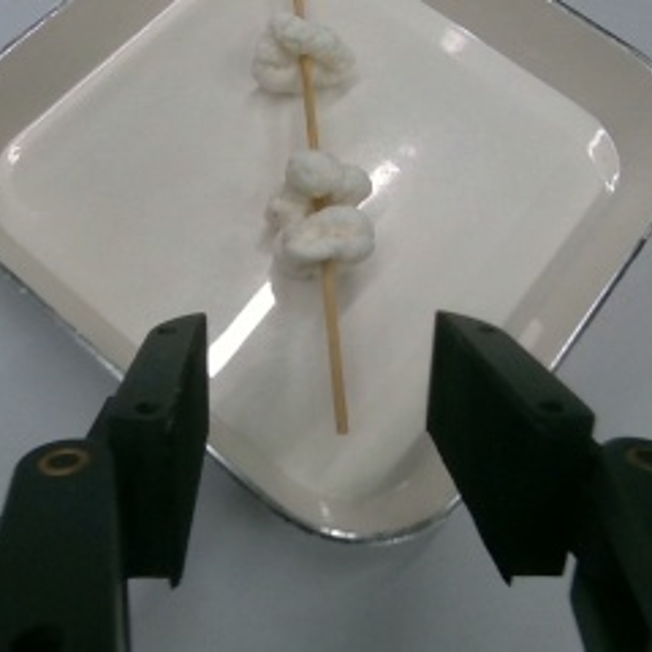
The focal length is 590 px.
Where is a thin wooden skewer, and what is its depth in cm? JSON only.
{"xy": [311, 115], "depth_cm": 15.8}
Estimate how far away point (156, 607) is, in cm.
12.7
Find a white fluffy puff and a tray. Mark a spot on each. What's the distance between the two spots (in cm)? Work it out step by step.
White fluffy puff: pixel (294, 36), depth ≈ 15.9 cm
Tray: pixel (112, 142), depth ≈ 15.9 cm
Difference across the image ≈ 5.7 cm
Depth difference = 15.9 − 15.9 = 0.0 cm
Total distance = √(difference across the image² + depth difference²) = √(5.7² + 0.0²) = 5.7 cm
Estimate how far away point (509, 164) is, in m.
0.162
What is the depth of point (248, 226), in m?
0.153
